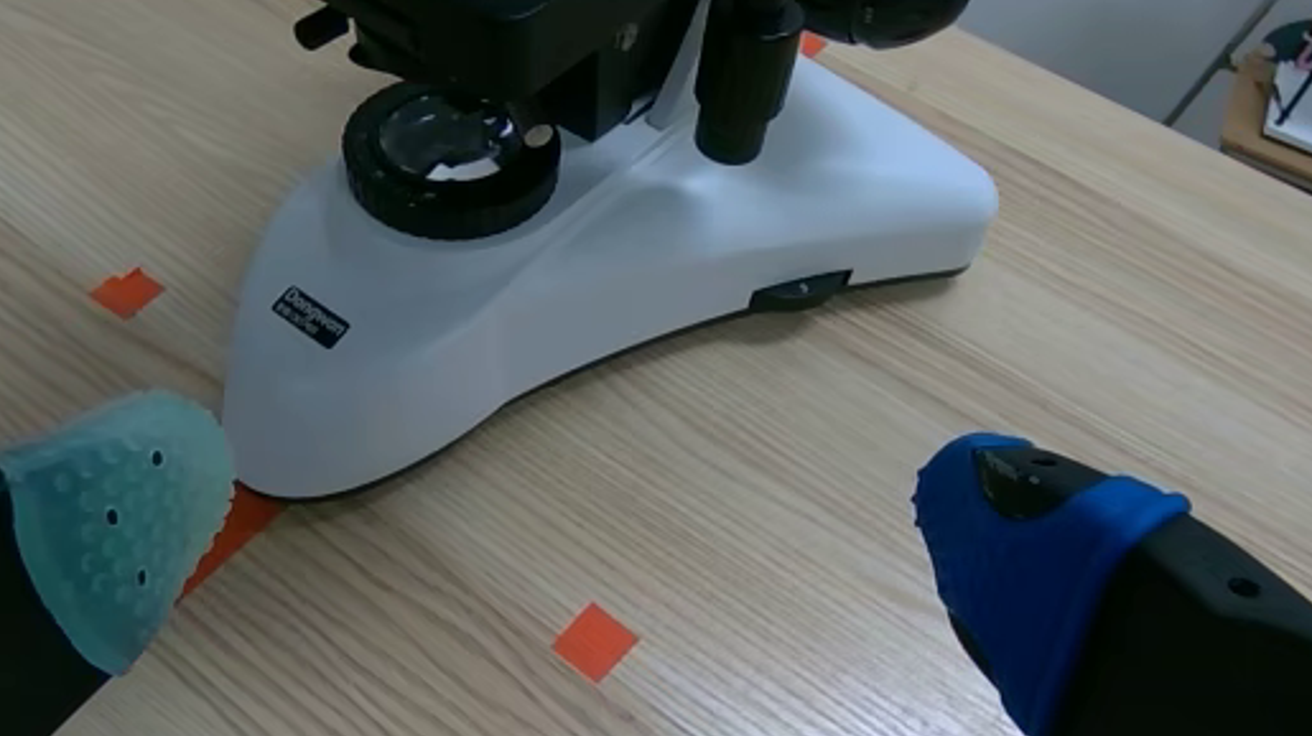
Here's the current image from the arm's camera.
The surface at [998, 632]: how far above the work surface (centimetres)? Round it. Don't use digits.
Nineteen centimetres
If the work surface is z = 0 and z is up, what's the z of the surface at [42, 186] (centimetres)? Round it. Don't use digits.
Zero centimetres
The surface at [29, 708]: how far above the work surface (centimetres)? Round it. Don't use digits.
Nineteen centimetres
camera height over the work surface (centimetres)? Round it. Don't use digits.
Twenty-nine centimetres
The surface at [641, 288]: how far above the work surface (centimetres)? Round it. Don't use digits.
Five centimetres
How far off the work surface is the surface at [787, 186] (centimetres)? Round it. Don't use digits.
Six centimetres
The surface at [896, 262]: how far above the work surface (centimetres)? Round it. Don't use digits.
Two centimetres
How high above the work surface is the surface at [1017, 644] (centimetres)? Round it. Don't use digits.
Twenty centimetres
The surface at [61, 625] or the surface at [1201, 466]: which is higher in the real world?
The surface at [61, 625]
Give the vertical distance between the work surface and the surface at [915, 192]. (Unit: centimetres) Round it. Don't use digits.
Five centimetres
